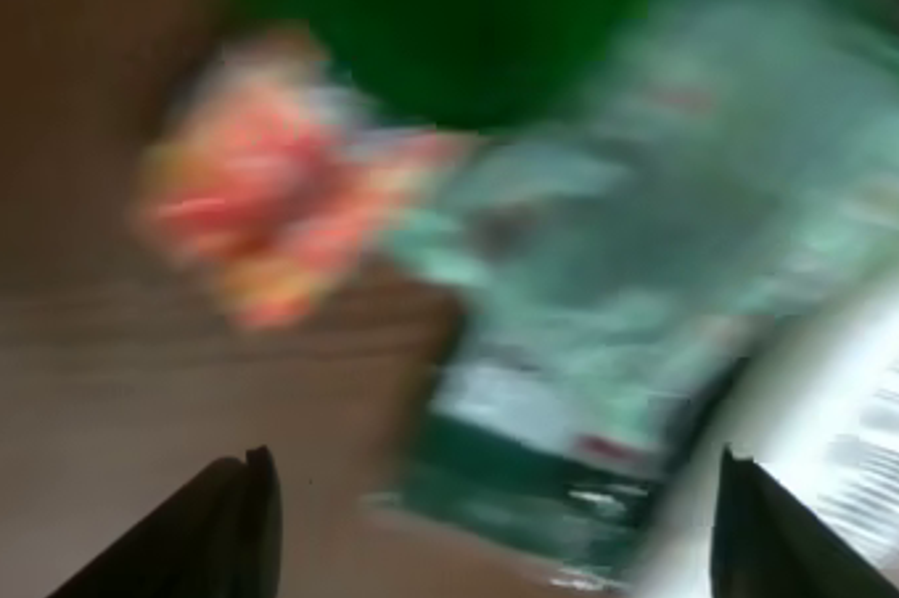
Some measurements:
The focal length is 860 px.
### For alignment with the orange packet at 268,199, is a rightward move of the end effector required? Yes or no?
No

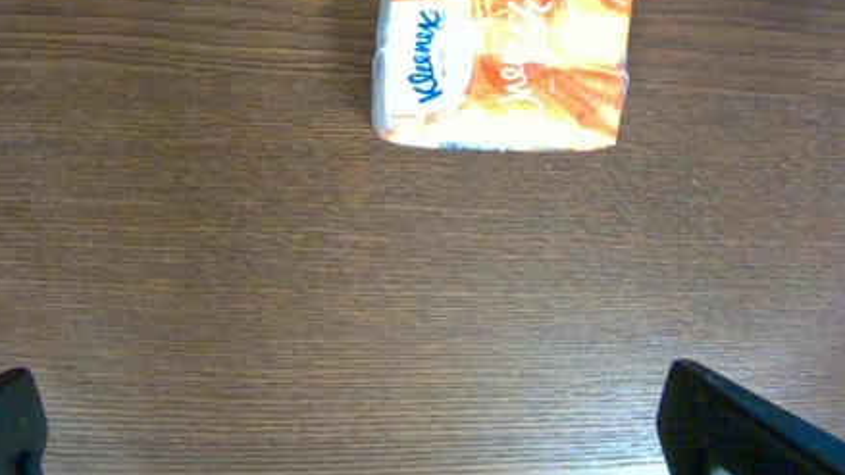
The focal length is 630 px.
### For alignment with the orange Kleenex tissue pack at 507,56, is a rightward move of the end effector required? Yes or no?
Yes

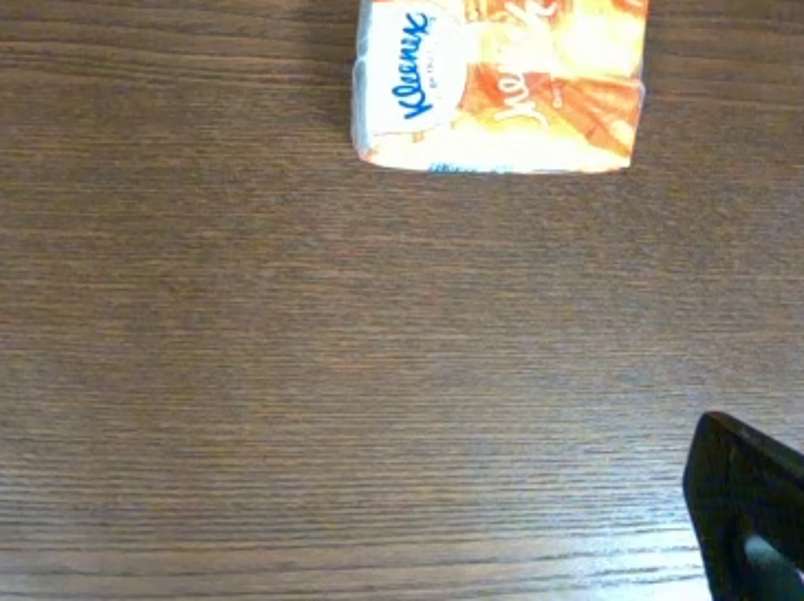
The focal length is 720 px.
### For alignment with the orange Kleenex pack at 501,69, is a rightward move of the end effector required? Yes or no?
Yes

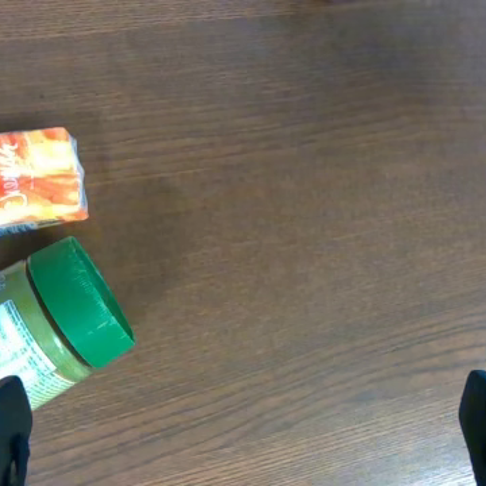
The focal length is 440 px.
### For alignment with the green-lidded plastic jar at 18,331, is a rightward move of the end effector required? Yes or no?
No

